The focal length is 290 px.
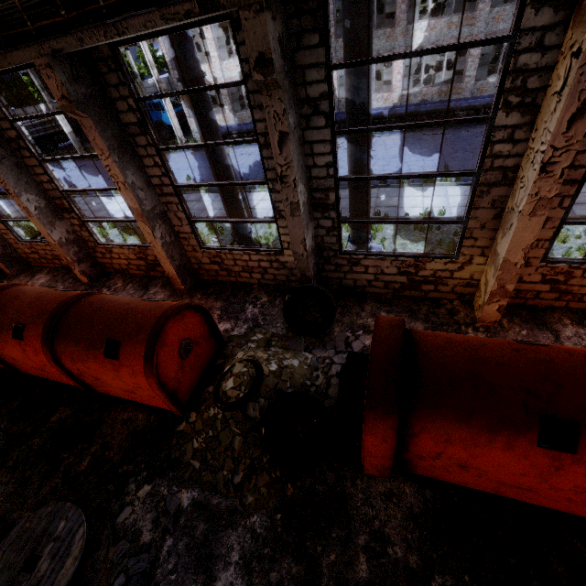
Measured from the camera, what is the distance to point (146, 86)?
50438 millimetres

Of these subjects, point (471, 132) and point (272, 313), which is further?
point (471, 132)

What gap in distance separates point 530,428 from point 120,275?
12.9 m

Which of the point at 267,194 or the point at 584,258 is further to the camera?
the point at 267,194

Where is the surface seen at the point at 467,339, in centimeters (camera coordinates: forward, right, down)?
(469, 279, 74)

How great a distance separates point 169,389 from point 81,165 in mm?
31652

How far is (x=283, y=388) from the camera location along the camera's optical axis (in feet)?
21.0

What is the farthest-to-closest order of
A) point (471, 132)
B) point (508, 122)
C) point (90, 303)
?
point (471, 132), point (90, 303), point (508, 122)

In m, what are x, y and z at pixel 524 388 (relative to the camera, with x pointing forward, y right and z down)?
(3.91, 3.09, 1.28)

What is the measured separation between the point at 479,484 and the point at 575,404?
2.01 metres

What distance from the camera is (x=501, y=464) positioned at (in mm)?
4039

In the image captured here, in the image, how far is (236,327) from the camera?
8.57 meters

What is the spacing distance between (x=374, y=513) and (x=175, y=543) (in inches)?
136

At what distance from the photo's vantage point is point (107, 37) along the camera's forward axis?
505 cm

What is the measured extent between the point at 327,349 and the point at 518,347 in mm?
4007

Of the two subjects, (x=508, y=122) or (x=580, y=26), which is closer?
(x=580, y=26)

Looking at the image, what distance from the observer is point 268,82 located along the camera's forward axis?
15.9ft

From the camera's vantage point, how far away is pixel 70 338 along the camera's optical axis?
6477 mm

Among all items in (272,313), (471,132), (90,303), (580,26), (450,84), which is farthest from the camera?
(450,84)

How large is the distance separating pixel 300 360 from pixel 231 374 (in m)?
1.68

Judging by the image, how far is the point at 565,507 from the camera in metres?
4.34

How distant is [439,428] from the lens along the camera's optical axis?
4.13 m

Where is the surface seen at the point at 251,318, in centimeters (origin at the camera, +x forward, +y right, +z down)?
(873, -124, 75)
